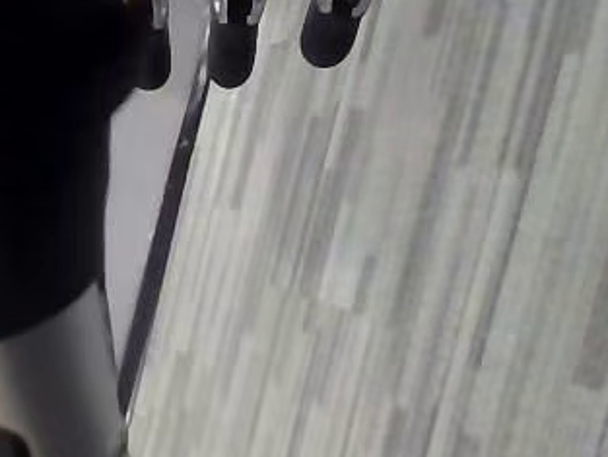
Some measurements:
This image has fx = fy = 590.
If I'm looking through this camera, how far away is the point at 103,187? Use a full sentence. The camera sees the point at 103,187 at a depth of 7.1cm.
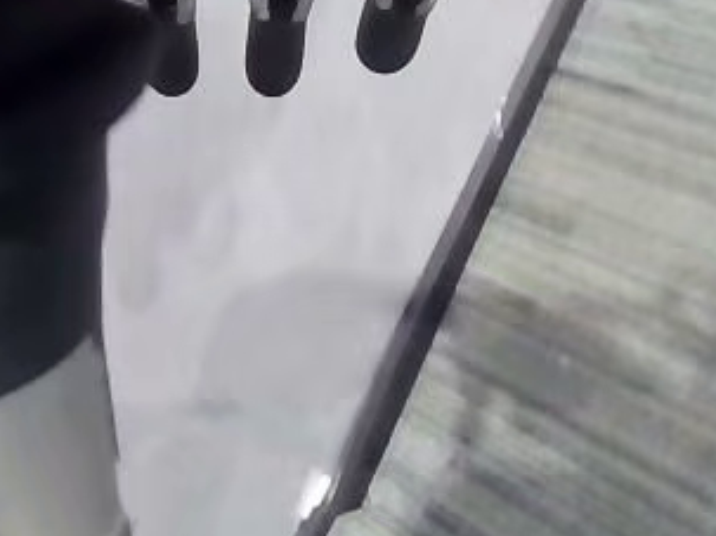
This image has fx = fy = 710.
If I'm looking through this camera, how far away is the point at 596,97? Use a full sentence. The camera sees the point at 596,97 at a depth of 62.1cm.
